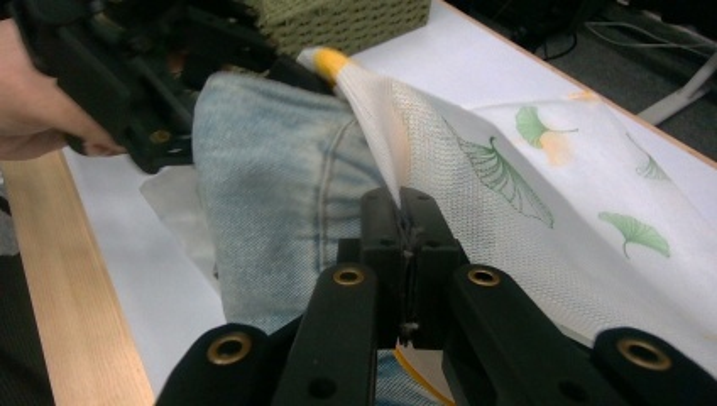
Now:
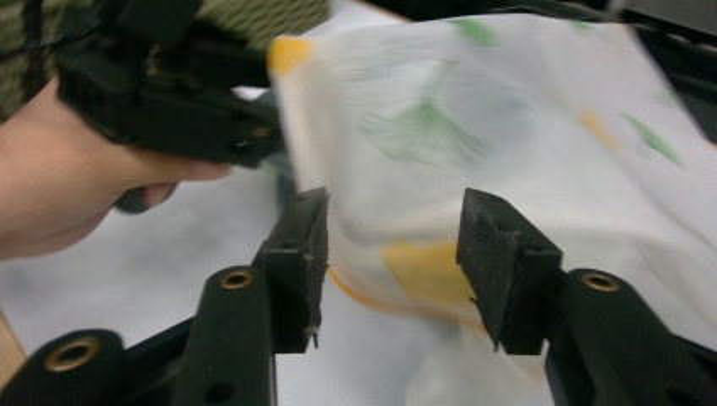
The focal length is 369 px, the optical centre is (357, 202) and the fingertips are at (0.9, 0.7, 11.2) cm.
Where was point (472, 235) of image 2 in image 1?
[590, 361]
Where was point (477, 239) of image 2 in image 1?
[591, 363]
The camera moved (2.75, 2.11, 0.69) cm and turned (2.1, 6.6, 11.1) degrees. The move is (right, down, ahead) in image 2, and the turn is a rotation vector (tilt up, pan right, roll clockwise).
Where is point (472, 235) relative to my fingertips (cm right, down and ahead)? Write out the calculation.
In image 1: (590, 361)
Lens distortion: small
Corrected for the turn = (590, 361) rotated by (-2.1, -6.6, -11.1) degrees = (563, 324)
Disparity in x = 563 - 472 = 91 px
Pixels from centre = 563 - 357 = 206 px
Depth = (focal length · move right - pixels from centre · move ahead) / disparity = (369 · 2.75 - 206 · 0.69) / 91 = (1014.75 - 142.14) / 91 = 872.61 / 91 = 9.6 cm
Right of the camera = (x - centre x) · depth / focal length = (472 - 357) · 9.6 / 369 = 3.0 cm
Down from the camera = (y - centre y) · depth / focal length = (235 - 202) · 9.6 / 369 = 0.9 cm
From the fingertips = (right, down, depth) - fingertips = (3.0, 0.9, 9.6) - (0.9, 0.7, 11.2) = (2.1, 0.2, -1.6) cm
Between the fingers? maybe
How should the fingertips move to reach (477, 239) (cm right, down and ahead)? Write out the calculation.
In image 1: (591, 363)
Lens distortion: small
Corrected for the turn = (591, 363) rotated by (-2.1, -6.6, -11.1) degrees = (564, 326)
Disparity in x = 564 - 477 = 87 px
Pixels from centre = 564 - 357 = 207 px
Depth = (focal length · move right - pixels from centre · move ahead) / disparity = (369 · 2.75 - 207 · 0.69) / 87 = (1014.75 - 142.83) / 87 = 871.92 / 87 = 10.0 cm
Right of the camera = (x - centre x) · depth / focal length = (477 - 357) · 10.0 / 369 = 3.3 cm
Down from the camera = (y - centre y) · depth / focal length = (239 - 202) · 10.0 / 369 = 1.0 cm
From the fingertips = (right, down, depth) - fingertips = (3.3, 1.0, 10.0) - (0.9, 0.7, 11.2) = (2.4, 0.3, -1.2) cm
Between the fingers? maybe
